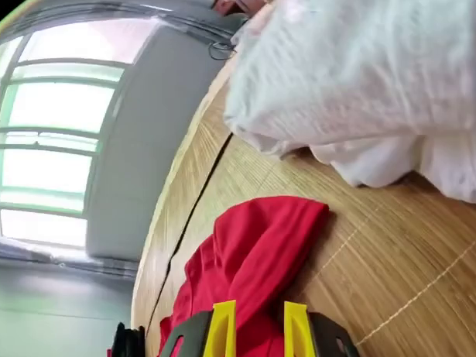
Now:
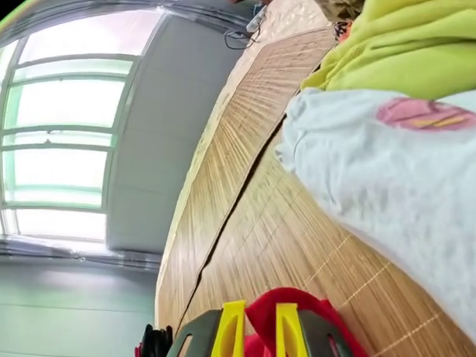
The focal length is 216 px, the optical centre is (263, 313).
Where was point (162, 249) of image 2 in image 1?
[139, 256]
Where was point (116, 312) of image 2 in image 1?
[93, 319]
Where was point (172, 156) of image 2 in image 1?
[153, 164]
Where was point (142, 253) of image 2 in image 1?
[121, 261]
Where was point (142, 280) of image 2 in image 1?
[119, 288]
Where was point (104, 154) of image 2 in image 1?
[89, 159]
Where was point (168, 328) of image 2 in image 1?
[140, 328]
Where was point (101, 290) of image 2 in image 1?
[78, 296]
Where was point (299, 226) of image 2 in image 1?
[252, 191]
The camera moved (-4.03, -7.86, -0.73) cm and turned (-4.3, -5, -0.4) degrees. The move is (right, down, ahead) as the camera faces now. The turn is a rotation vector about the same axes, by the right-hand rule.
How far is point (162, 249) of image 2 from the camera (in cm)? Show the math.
Same point in image 1: (139, 256)
Lens distortion: too large to triangulate
Depth: about 232.7 cm
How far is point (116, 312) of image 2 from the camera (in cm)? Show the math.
Same point in image 1: (93, 319)
Lens distortion: too large to triangulate
Depth: about 203.5 cm
